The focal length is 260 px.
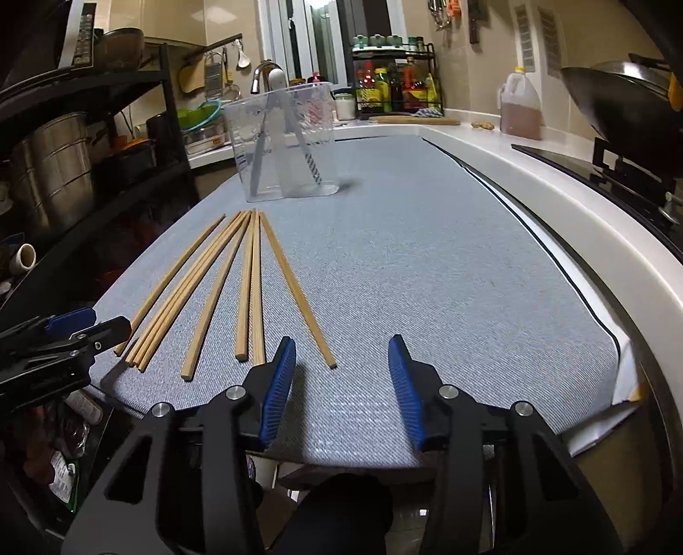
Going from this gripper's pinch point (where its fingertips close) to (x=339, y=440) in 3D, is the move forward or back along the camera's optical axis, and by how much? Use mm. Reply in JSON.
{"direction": "back", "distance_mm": 32}

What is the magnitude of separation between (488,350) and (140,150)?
37.41 inches

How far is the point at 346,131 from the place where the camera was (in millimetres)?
719

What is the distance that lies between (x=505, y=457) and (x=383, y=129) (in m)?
0.836

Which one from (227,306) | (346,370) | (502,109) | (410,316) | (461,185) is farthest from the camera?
(502,109)

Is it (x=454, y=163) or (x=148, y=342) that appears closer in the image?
(x=148, y=342)

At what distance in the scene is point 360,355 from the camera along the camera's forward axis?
13.3 centimetres

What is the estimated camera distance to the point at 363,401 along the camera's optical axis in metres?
0.112

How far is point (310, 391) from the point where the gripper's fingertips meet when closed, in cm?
2.6

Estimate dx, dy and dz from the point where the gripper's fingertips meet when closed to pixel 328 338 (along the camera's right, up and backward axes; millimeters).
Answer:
(-8, 3, -16)

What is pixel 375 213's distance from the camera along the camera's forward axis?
270 mm

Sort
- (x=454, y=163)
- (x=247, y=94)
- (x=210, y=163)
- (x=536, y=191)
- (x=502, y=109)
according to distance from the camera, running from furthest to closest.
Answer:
(x=247, y=94), (x=210, y=163), (x=502, y=109), (x=454, y=163), (x=536, y=191)

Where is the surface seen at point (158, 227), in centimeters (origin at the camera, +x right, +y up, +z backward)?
(-69.1, 19.9, -80.4)

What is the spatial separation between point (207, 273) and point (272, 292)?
0.080m

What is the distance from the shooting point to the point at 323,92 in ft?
0.863

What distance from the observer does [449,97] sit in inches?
33.75

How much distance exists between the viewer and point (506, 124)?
0.594m

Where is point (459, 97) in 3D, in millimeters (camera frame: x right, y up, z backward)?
(462, 707, -759)

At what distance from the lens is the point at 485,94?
0.653m

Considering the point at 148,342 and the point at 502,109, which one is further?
the point at 502,109

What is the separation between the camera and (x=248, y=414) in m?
0.067

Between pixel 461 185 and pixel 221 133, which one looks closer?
pixel 461 185

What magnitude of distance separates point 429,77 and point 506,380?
4.271 ft

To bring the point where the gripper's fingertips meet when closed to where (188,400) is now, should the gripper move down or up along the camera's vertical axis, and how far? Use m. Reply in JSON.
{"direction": "down", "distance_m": 0.029}

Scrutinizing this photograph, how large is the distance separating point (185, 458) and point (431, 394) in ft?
0.256

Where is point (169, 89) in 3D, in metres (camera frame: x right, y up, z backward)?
(-0.591, 0.653, -0.571)

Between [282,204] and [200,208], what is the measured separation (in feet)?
0.543
